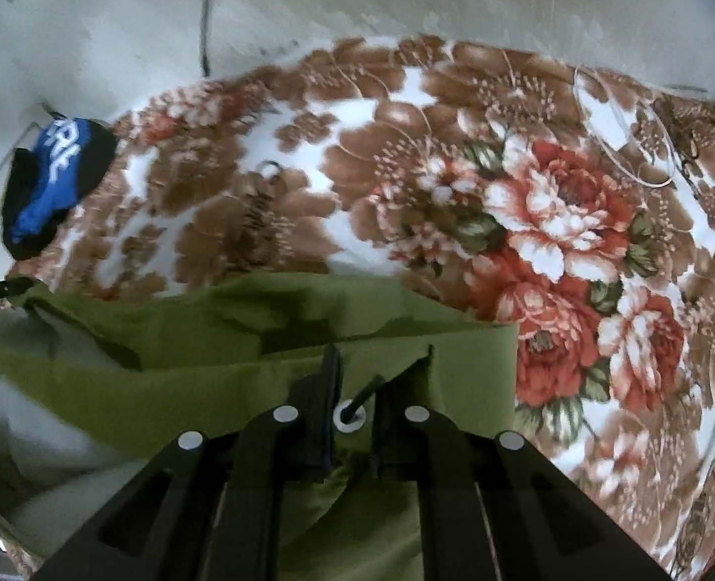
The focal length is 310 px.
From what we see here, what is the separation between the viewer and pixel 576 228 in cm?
25.4

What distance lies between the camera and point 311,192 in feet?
1.094

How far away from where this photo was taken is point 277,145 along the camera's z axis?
36.3 cm

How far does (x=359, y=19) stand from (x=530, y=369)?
0.495 metres

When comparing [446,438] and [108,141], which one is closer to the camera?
[446,438]

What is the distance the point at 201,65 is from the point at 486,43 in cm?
50.6

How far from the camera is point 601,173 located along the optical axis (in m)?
0.251

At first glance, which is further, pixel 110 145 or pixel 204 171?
pixel 110 145

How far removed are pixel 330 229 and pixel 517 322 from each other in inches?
7.92

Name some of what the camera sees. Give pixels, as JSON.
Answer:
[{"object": "white eyelet", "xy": [350, 416]}]

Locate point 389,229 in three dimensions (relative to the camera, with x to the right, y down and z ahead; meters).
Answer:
(0.032, -0.059, 0.299)

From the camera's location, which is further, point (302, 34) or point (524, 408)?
point (302, 34)

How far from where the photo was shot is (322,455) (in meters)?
0.072

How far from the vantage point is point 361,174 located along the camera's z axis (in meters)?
0.323

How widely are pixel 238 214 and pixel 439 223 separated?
0.232 meters

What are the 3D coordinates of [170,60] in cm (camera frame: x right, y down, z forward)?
(-37.6, -46.3, 40.3)

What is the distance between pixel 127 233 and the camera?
0.367 meters

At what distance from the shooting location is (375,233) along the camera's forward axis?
0.300 meters
